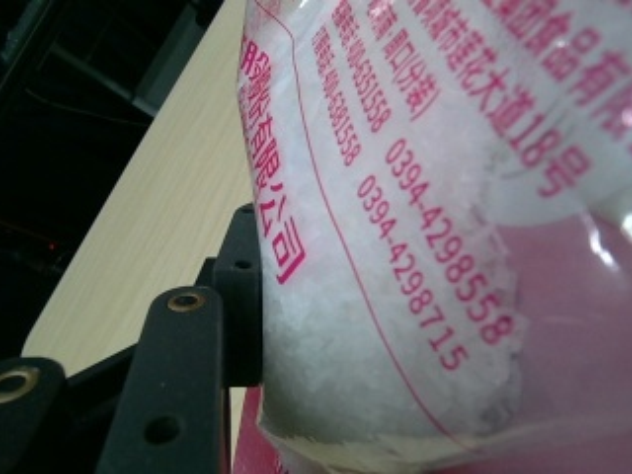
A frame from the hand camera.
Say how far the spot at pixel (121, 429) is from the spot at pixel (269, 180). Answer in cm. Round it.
5cm
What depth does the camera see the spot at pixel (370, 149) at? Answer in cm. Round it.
7cm
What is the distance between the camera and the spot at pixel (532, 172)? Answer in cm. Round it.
6cm
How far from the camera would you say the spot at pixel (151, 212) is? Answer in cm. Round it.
38cm
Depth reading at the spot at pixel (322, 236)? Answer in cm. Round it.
7cm
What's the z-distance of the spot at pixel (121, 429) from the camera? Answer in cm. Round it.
5cm
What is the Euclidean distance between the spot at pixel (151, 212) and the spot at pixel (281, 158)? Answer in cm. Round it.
33cm
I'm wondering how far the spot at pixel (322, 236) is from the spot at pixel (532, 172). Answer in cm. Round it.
3cm
